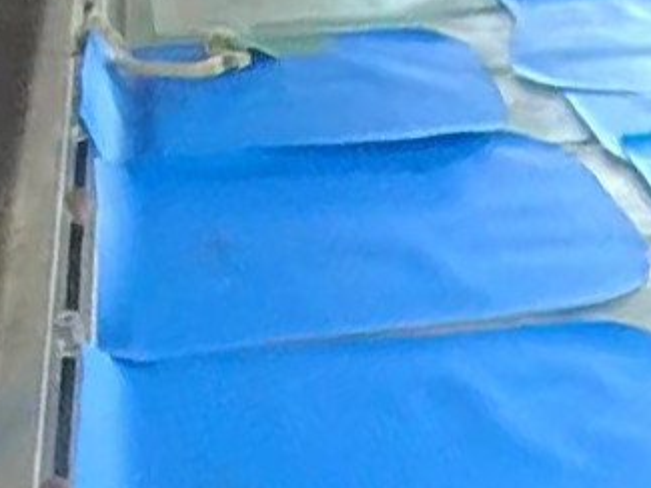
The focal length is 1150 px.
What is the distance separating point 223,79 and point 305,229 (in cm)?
43.8

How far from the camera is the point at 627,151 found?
154.2 cm

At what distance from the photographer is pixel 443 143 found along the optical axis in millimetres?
1522

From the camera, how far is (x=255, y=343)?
119.4cm

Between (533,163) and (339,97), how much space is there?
0.283m

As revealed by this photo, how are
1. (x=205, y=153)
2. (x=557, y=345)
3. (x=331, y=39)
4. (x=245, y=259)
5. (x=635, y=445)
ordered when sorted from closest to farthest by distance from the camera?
(x=635, y=445) < (x=557, y=345) < (x=245, y=259) < (x=205, y=153) < (x=331, y=39)

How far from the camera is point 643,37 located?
1865mm

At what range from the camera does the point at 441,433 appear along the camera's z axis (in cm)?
104.4

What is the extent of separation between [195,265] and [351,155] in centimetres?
31.1

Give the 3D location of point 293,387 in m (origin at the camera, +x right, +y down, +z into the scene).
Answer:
(-0.032, 0.141, 1.135)

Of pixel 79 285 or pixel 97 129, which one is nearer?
pixel 79 285

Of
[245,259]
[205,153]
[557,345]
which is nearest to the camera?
[557,345]

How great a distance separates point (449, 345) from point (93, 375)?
1.168 feet

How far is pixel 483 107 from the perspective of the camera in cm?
161.4

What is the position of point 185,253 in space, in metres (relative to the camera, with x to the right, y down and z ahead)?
(-0.160, 0.010, 1.312)

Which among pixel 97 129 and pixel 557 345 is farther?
pixel 97 129

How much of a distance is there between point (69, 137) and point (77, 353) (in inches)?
17.61

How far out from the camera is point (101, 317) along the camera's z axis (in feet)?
3.899

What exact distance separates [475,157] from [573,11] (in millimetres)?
581

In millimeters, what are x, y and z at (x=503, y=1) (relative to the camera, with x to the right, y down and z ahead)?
(307, -421, 2017)

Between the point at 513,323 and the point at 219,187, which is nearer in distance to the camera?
the point at 513,323

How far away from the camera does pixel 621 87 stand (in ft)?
5.653

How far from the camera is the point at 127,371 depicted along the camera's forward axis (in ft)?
3.766
